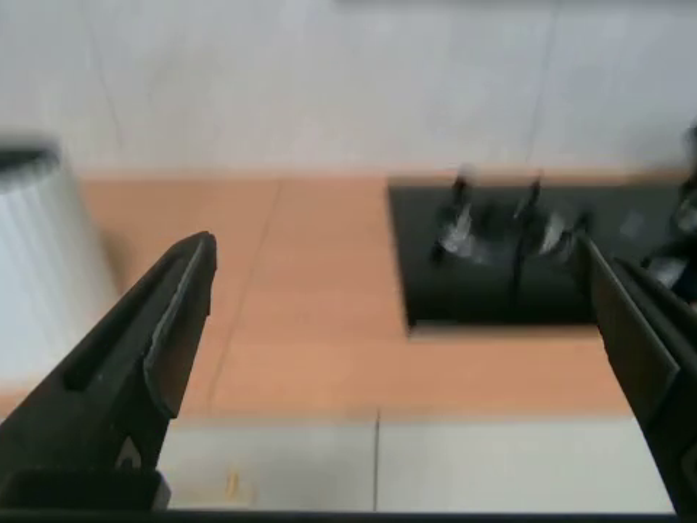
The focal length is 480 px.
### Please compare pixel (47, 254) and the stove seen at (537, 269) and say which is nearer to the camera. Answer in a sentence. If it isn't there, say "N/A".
It looks like pixel (47, 254) is nearer.

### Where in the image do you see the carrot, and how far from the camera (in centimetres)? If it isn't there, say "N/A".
N/A

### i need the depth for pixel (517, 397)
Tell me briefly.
Estimated at 44.2 cm.

